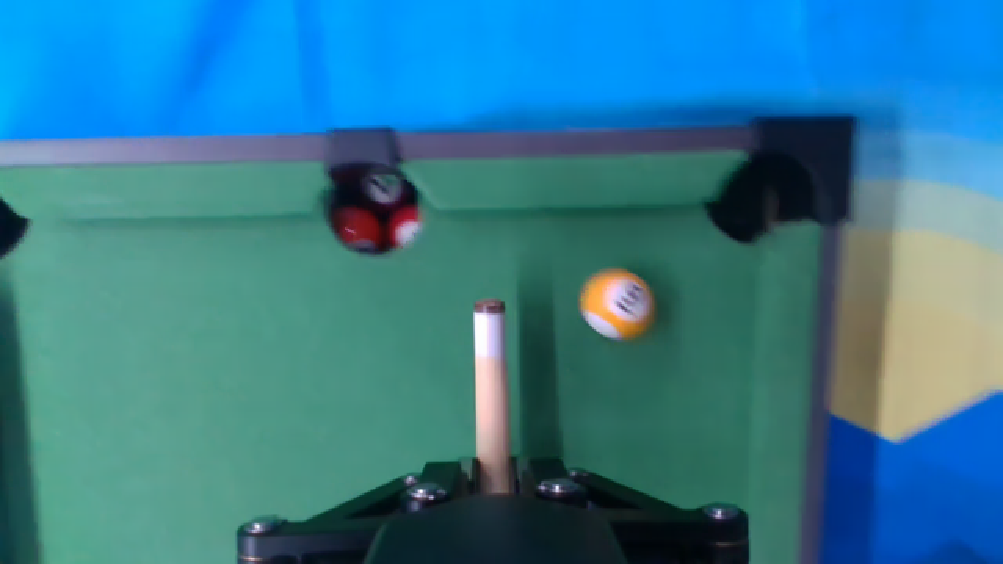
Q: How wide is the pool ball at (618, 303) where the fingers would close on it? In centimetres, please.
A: The pool ball at (618, 303): about 2.7 cm.
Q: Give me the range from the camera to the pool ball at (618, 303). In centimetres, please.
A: The depth is 25.5 cm.
